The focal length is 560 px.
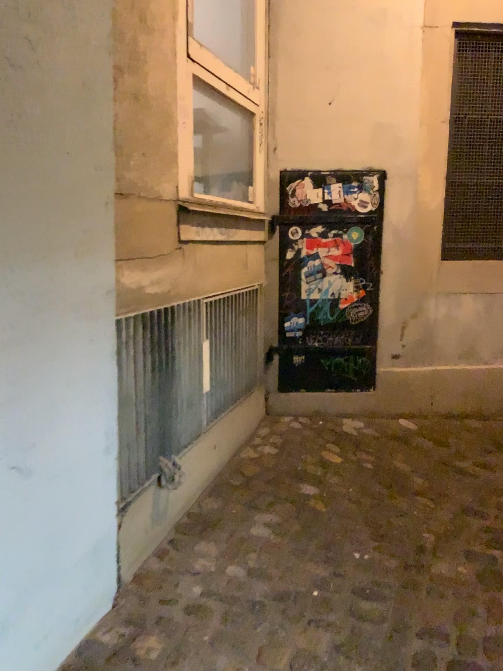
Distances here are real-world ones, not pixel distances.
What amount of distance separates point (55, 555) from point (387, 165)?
100.0 inches

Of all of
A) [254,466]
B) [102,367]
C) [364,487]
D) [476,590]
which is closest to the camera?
[102,367]

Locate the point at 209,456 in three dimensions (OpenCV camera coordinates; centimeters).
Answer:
(-18, 58, 253)

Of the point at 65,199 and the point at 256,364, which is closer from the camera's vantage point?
the point at 65,199

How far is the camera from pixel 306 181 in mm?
3070

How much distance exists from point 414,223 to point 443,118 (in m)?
0.58

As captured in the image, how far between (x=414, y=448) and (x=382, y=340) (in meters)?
0.64

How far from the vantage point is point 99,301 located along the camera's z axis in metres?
1.58

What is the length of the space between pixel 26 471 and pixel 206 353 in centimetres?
118

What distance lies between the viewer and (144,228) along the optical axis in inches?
73.5

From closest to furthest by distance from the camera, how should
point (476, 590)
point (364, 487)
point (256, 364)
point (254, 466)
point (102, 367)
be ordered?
1. point (102, 367)
2. point (476, 590)
3. point (364, 487)
4. point (254, 466)
5. point (256, 364)

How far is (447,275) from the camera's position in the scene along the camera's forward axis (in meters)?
3.22

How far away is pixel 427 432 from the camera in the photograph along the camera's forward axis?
3141 mm

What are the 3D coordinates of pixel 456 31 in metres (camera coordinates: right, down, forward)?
(1.14, -1.64, 3.10)

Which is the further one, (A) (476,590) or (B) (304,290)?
(B) (304,290)

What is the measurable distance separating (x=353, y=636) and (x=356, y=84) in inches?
103

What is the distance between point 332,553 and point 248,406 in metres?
1.09

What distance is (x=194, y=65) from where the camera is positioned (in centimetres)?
219

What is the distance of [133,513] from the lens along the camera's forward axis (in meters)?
1.88

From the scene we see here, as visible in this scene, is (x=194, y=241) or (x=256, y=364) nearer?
(x=194, y=241)

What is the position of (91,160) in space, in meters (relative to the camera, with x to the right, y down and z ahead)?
(-0.42, -0.45, 1.49)

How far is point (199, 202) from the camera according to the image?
7.51ft

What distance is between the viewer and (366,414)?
3291mm
